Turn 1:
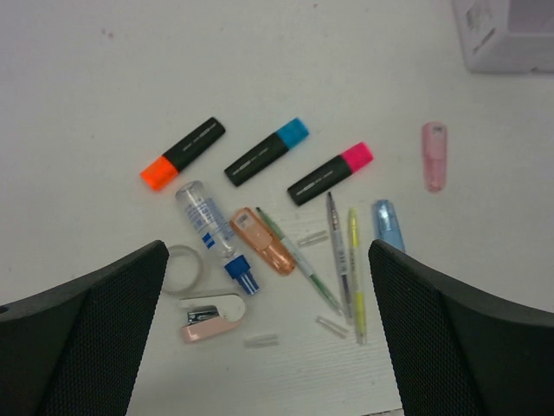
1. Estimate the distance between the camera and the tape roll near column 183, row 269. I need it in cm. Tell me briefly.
Roughly 34.6cm.
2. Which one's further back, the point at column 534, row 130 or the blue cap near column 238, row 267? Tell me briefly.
The point at column 534, row 130.
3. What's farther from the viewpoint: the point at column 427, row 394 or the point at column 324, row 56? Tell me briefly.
the point at column 324, row 56
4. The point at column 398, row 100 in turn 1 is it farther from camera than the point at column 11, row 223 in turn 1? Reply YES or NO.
YES
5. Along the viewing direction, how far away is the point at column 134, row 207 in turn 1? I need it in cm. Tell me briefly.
36.1cm, roughly.
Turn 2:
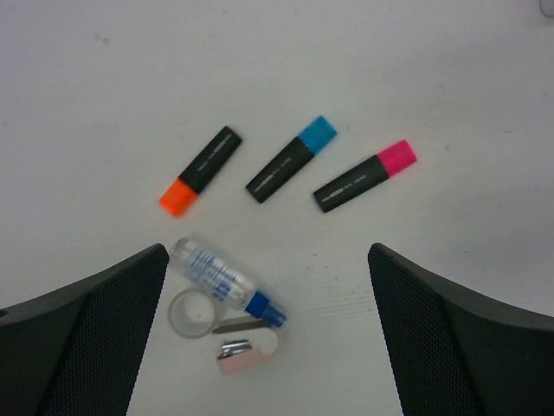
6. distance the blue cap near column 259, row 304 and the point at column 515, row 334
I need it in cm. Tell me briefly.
roughly 27.3cm
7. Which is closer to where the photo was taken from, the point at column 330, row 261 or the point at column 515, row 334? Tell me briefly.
Should be the point at column 515, row 334.
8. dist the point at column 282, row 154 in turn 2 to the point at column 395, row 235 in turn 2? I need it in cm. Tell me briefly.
I'd say 13.8cm.
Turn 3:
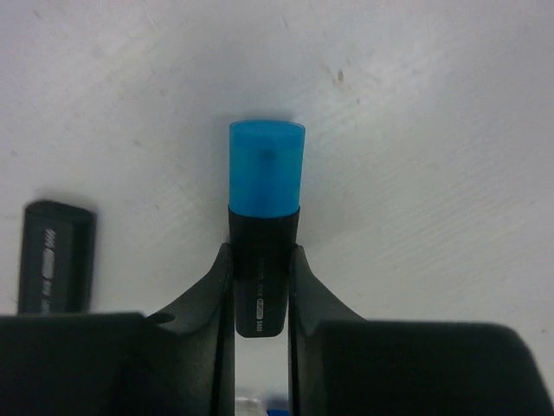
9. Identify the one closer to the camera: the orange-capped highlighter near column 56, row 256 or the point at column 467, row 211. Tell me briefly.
The orange-capped highlighter near column 56, row 256 sits closer.
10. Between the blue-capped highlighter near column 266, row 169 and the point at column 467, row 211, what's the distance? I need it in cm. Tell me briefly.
Just about 9.6cm.
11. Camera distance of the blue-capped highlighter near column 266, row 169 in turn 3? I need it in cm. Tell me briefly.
Depth: 11.5cm.
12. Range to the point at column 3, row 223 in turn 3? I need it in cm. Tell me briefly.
About 13.3cm from the camera.
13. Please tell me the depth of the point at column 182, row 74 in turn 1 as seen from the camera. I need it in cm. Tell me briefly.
Looks like 40.3cm.
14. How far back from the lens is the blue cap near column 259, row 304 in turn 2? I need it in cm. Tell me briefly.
Close to 31.9cm.
